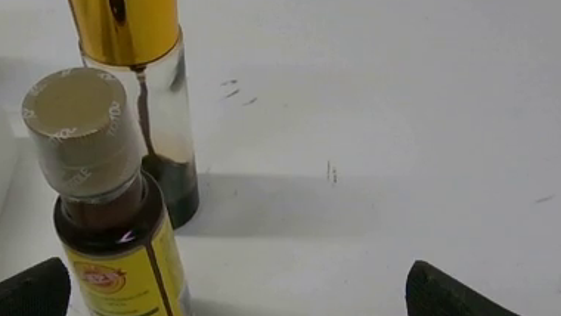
<question>Give the along-axis distance from the fingertip plane to the cork-topped bottle. I need it in centimeters.</question>
<answer>2.2 centimetres</answer>
<question>Compared with the jaws, is the cork-topped bottle on the left or the right?</question>
<answer>left</answer>
